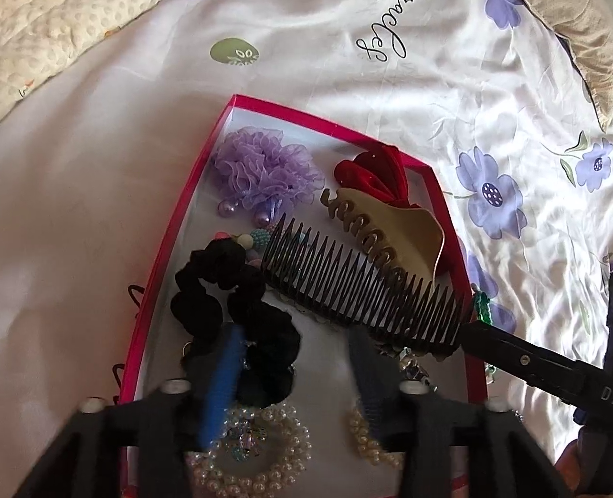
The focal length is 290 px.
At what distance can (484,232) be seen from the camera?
342mm

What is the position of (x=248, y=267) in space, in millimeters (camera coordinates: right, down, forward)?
(-29, 9, 146)

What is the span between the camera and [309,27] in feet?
1.07

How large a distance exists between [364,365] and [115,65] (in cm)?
32.4

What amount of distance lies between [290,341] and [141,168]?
6.07 inches

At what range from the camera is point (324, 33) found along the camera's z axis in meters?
0.33

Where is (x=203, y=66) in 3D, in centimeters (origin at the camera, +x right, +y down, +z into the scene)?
(-10.8, -19.8, 26.0)

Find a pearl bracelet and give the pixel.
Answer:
(256, 463)

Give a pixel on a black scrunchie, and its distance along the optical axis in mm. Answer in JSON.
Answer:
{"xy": [232, 296], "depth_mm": 143}

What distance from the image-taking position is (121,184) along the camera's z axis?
0.542 feet

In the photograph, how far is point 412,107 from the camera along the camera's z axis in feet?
1.14

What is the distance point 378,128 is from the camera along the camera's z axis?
0.32 meters

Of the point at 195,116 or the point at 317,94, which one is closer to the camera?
the point at 195,116

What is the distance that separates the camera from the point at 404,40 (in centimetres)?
34.3

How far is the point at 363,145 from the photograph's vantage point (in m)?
0.27

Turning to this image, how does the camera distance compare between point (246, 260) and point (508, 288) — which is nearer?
point (246, 260)

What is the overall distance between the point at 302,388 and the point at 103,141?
0.716 ft

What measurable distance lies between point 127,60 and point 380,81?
30.6 centimetres

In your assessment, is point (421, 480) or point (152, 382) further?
point (152, 382)

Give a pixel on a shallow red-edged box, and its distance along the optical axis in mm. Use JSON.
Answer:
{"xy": [151, 296], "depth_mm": 124}

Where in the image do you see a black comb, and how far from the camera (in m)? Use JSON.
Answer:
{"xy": [356, 287], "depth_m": 0.176}
